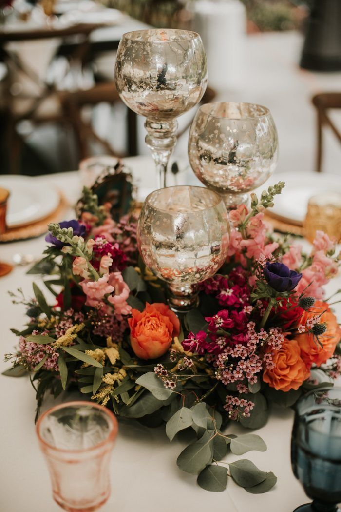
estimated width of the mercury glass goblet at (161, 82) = 0.117 m
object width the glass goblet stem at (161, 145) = 0.039 m
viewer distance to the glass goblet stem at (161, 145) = 1.165 m
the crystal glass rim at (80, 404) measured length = 0.082 m
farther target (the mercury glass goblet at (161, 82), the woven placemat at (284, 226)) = the woven placemat
